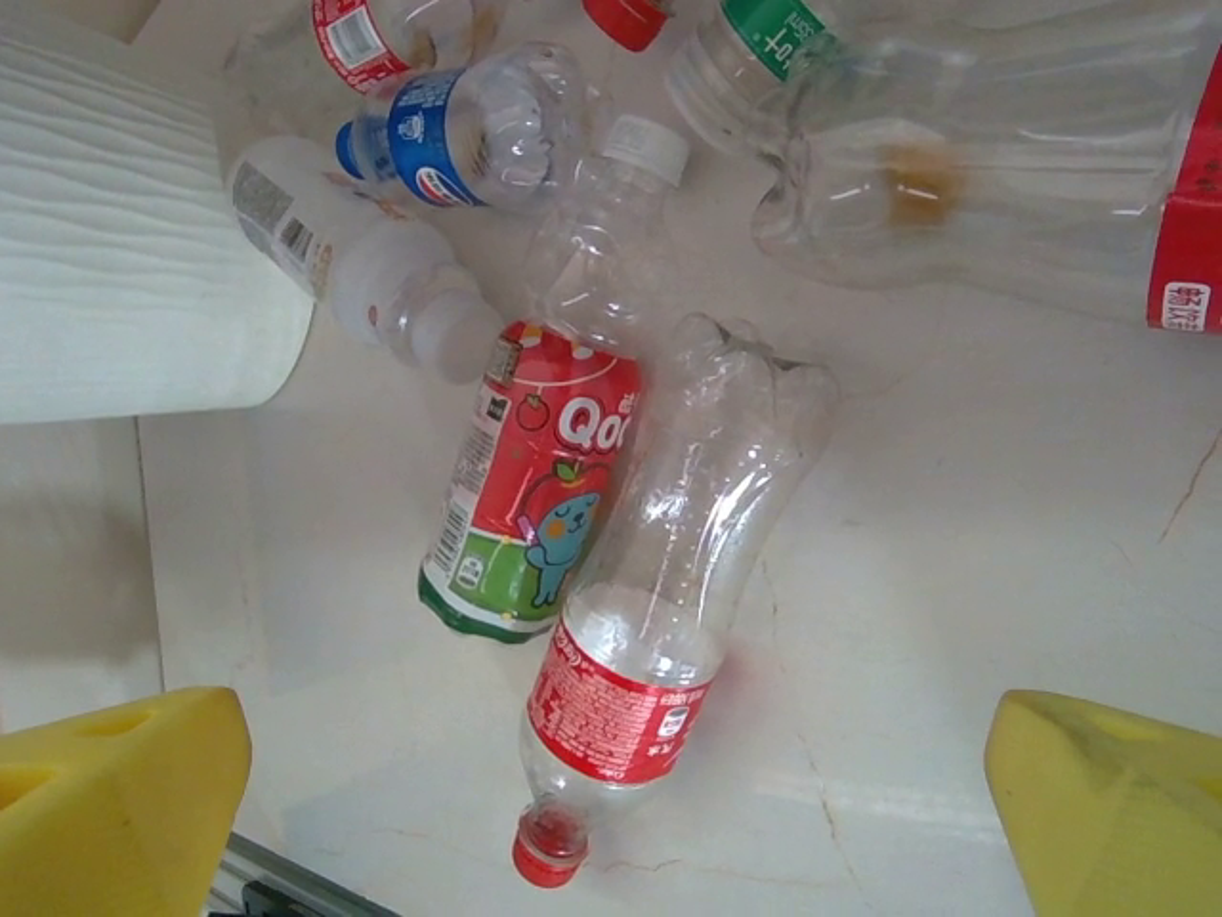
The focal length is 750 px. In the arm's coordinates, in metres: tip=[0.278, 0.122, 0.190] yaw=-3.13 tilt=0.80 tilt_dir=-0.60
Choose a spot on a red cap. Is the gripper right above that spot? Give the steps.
Red cap: pixel (631, 33)
Spot straight below the gripper: (990, 550)
Error right in the image ≈ -0.117 m
Error up in the image ≈ 0.181 m
Image right, in the arm's axes = (cos(yaw), sin(yaw)) = (cos(-3.13), sin(-3.13)) = (-1.000, -0.012)
Image up, in the arm's axes = (-sin(yaw), cos(yaw)) = (0.012, -1.000)
Move = error right × image right + error up × image up = -0.117 × (-1.000, -0.012) + 0.181 × (0.012, -1.000) = (0.119, -0.180) m
New position = tip + move = (0.278, 0.122) + (0.119, -0.180) = (0.397, -0.058) m
Length of the move = √(0.119² + (-0.180)²) = 0.216 m
Lined up (within 0.02 m)? 0.216 ≥ 0.02, so no
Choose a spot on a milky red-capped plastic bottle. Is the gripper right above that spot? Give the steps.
Milky red-capped plastic bottle: pixel (736, 425)
Spot straight below the gripper: (990, 550)
Error right in the image ≈ -0.061 m
Error up in the image ≈ 0.038 m
Image right, in the arm's axes = (cos(yaw), sin(yaw)) = (cos(-3.13), sin(-3.13)) = (-1.000, -0.012)
Image up, in the arm's axes = (-sin(yaw), cos(yaw)) = (0.012, -1.000)
Move = error right × image right + error up × image up = -0.061 × (-1.000, -0.012) + 0.038 × (0.012, -1.000) = (0.061, -0.037) m
New position = tip + move = (0.278, 0.122) + (0.061, -0.037) = (0.339, 0.085) m
Length of the move = √(0.061² + (-0.037)²) = 0.071 m
Lined up (within 0.02 m)? 0.071 ≥ 0.02, so no
